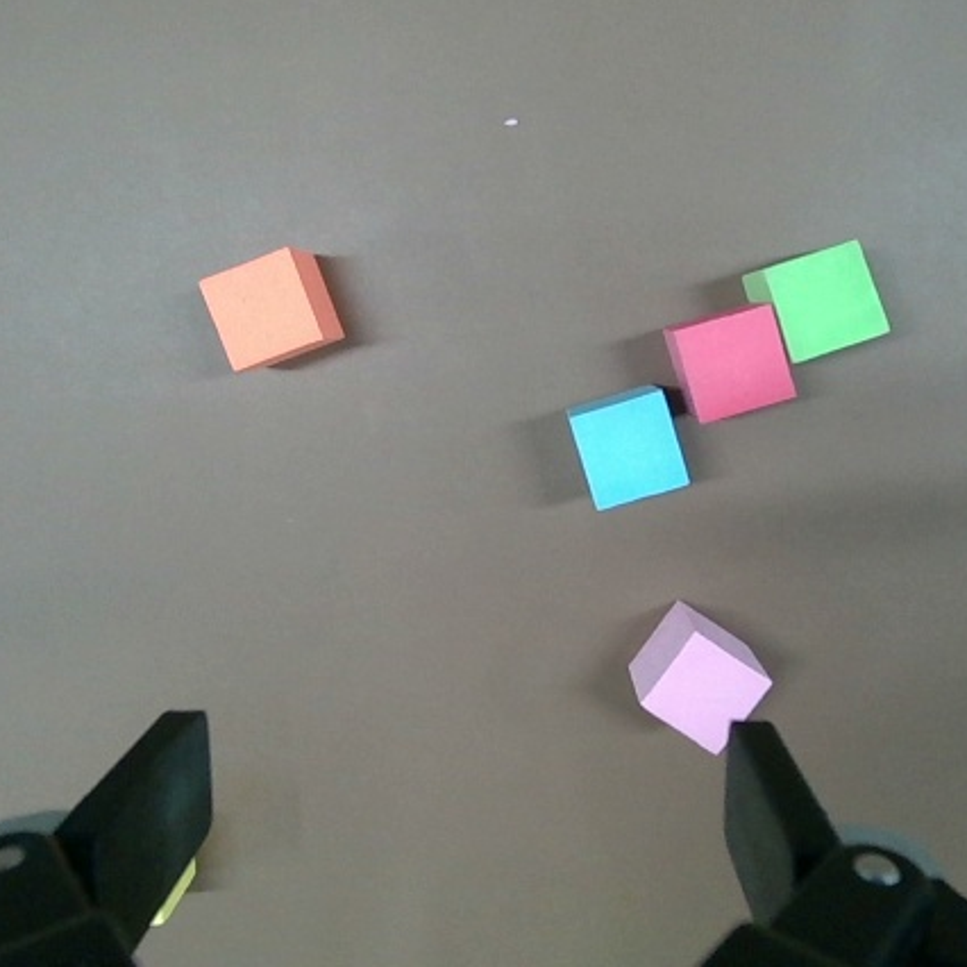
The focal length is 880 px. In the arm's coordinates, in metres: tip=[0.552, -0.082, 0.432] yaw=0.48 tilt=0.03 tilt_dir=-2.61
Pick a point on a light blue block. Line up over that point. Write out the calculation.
Light blue block: pixel (625, 434)
Spot straight below the gripper: (530, 465)
Gap right in the image ≈ 0.059 m
Gap up in the image ≈ 0.025 m
Image right, in the arm's axes = (cos(yaw), sin(yaw)) = (cos(0.48), sin(0.48)) = (0.887, 0.462)
Image up, in the arm's axes = (-sin(yaw), cos(yaw)) = (-0.462, 0.887)
Move = gap right × image right + gap up × image up = 0.059 × (0.887, 0.462) + 0.025 × (-0.462, 0.887) = (0.041, 0.049) m
New position = tip + move = (0.552, -0.082) + (0.041, 0.049) = (0.593, -0.033) m
Length of the move = √(0.041² + 0.049²) = 0.064 m
Lined up to begin with (within 0.02 m)? 0.064 ≥ 0.02, so no
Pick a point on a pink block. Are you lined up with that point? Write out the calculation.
Pink block: pixel (732, 364)
Spot straight below the gripper: (530, 465)
Gap right in the image ≈ 0.124 m
Gap up in the image ≈ 0.067 m
Image right, in the arm's axes = (cos(yaw), sin(yaw)) = (cos(0.48), sin(0.48)) = (0.887, 0.462)
Image up, in the arm's axes = (-sin(yaw), cos(yaw)) = (-0.462, 0.887)
Move = gap right × image right + gap up × image up = 0.124 × (0.887, 0.462) + 0.067 × (-0.462, 0.887) = (0.079, 0.117) m
New position = tip + move = (0.552, -0.082) + (0.079, 0.117) = (0.631, 0.035) m
Length of the move = √(0.079² + 0.117²) = 0.141 m
Lined up (within 0.02 m)? 0.141 ≥ 0.02, so no
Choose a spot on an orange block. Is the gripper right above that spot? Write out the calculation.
Orange block: pixel (273, 309)
Spot straight below the gripper: (530, 465)
Gap right in the image ≈ -0.153 m
Gap up in the image ≈ 0.105 m
Image right, in the arm's axes = (cos(yaw), sin(yaw)) = (cos(0.48), sin(0.48)) = (0.887, 0.462)
Image up, in the arm's axes = (-sin(yaw), cos(yaw)) = (-0.462, 0.887)
Move = gap right × image right + gap up × image up = -0.153 × (0.887, 0.462) + 0.105 × (-0.462, 0.887) = (-0.184, 0.022) m
New position = tip + move = (0.552, -0.082) + (-0.184, 0.022) = (0.368, -0.060) m
Length of the move = √((-0.184)² + 0.022²) = 0.185 m
Lined up (within 0.02 m)? 0.185 ≥ 0.02, so no
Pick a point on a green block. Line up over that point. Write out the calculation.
Green block: pixel (822, 296)
Spot straight below the gripper: (530, 465)
Gap right in the image ≈ 0.179 m
Gap up in the image ≈ 0.108 m
Image right, in the arm's axes = (cos(yaw), sin(yaw)) = (cos(0.48), sin(0.48)) = (0.887, 0.462)
Image up, in the arm's axes = (-sin(yaw), cos(yaw)) = (-0.462, 0.887)
Move = gap right × image right + gap up × image up = 0.179 × (0.887, 0.462) + 0.108 × (-0.462, 0.887) = (0.109, 0.178) m
New position = tip + move = (0.552, -0.082) + (0.109, 0.178) = (0.661, 0.096) m
Length of the move = √(0.109² + 0.178²) = 0.209 m
Lined up to begin with (within 0.02 m)? 0.209 ≥ 0.02, so no
